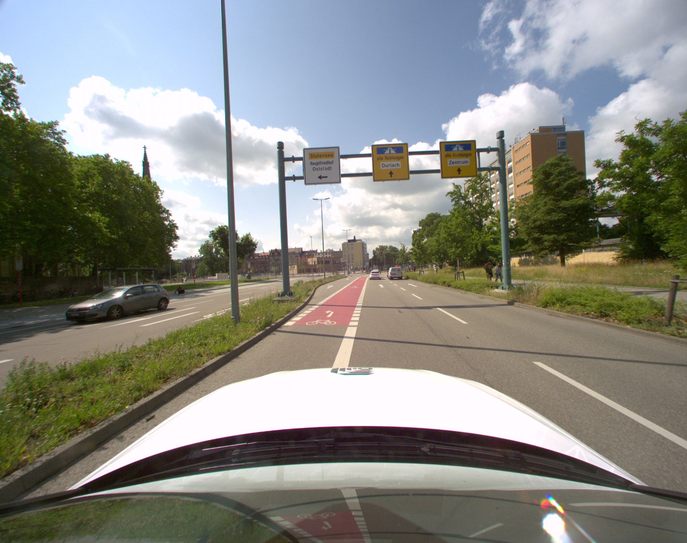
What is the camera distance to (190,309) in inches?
520

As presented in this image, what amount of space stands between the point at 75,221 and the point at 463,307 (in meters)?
28.6

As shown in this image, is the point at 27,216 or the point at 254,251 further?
the point at 254,251

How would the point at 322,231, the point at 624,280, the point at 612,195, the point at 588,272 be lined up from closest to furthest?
the point at 612,195 < the point at 624,280 < the point at 588,272 < the point at 322,231

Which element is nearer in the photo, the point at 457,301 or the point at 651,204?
the point at 651,204

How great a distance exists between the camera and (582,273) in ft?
55.2

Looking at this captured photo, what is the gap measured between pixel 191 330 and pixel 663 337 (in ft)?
33.4

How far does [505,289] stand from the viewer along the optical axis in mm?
11545

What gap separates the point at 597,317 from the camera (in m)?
6.75

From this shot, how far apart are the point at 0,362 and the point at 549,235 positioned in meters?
31.9

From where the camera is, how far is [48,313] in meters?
15.0

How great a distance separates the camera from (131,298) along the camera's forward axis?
1213 cm

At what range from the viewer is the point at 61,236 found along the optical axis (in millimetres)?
20510

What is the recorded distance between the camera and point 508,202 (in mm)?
12324

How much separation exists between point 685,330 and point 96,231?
107 ft

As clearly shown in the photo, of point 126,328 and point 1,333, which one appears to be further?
point 1,333

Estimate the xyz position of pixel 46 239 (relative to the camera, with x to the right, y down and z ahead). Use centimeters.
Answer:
(-2282, -225, 1942)

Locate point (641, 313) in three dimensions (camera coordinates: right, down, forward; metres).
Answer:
(6.57, 0.97, 5.76)

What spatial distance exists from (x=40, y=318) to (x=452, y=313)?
20.3 meters

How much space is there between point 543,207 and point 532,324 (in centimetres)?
2312

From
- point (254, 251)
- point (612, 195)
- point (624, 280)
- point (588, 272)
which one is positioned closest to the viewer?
point (612, 195)

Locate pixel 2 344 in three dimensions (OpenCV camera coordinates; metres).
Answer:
(-10.26, 2.17, 7.63)

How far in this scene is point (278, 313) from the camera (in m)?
8.22
